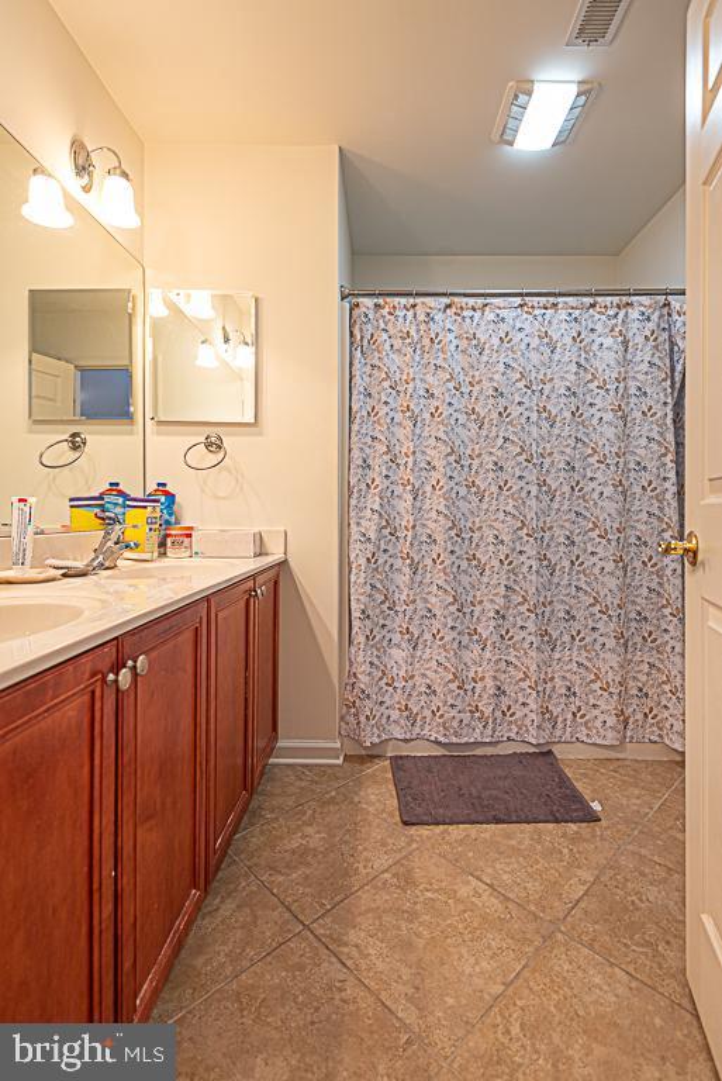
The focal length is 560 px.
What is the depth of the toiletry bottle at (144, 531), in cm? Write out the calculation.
Endpoints: (142, 497), (139, 556)
Real size ≈ 20.7 cm
Apparent size = sqrt((142 - 139)^2 + (556 - 497)^2) = 59 px
Depth = focal length * real size / apparent size = 560 * 20.7 / 59 = 196.5 cm
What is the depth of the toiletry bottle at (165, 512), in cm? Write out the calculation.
Endpoints: (151, 489), (164, 551)
Real size ≈ 25.7 cm
Apparent size = sqrt((164 - 151)^2 + (551 - 489)^2) = 63 px
Depth = focal length * real size / apparent size = 560 * 25.7 / 63 = 228.4 cm
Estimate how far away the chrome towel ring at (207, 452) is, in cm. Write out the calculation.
Endpoints: (183, 453), (227, 453)
Real size ≈ 18.4 cm
Apparent size = 227 - 183 = 44 px
Depth = focal length * real size / apparent size = 560 * 18.4 / 44 = 234.2 cm
